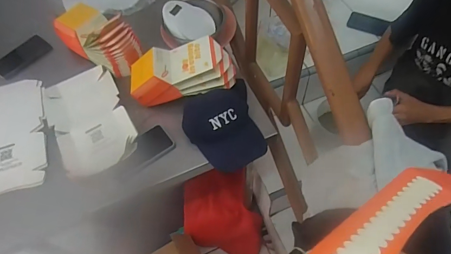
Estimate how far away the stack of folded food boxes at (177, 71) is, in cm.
81.8
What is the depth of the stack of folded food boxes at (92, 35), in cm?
88.7
